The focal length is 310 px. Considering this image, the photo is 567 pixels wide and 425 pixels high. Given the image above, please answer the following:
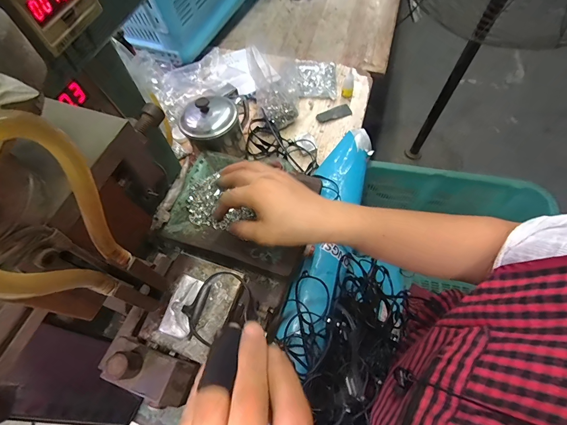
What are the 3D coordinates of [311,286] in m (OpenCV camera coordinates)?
(0.042, 0.111, 0.456)

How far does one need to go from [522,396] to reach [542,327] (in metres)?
0.053

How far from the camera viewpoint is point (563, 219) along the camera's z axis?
0.954 ft

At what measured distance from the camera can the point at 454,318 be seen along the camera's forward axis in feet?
1.015

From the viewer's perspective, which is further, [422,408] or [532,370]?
[422,408]

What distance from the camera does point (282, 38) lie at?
0.945 metres

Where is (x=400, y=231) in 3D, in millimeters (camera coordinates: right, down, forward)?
(127, 21, 330)

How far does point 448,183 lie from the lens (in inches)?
51.27

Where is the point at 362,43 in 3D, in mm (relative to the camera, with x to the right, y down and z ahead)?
(261, -561, 1015)

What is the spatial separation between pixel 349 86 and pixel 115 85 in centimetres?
54.2

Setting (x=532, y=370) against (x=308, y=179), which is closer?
(x=532, y=370)

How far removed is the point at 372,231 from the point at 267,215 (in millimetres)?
113

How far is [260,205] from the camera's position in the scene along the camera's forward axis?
1.073ft

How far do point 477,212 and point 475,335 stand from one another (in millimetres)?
1410

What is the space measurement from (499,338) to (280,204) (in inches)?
8.80

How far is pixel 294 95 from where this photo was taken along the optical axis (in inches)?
28.45

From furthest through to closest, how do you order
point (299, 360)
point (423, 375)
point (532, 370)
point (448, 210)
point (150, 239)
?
point (448, 210), point (150, 239), point (299, 360), point (423, 375), point (532, 370)

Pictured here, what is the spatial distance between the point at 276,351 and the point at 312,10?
4.177ft

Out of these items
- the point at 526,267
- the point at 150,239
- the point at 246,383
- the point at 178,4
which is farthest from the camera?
the point at 178,4

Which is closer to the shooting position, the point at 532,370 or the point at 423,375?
the point at 532,370

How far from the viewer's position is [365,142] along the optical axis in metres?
0.611

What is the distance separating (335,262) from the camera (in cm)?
46.1

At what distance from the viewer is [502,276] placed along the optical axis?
0.274m
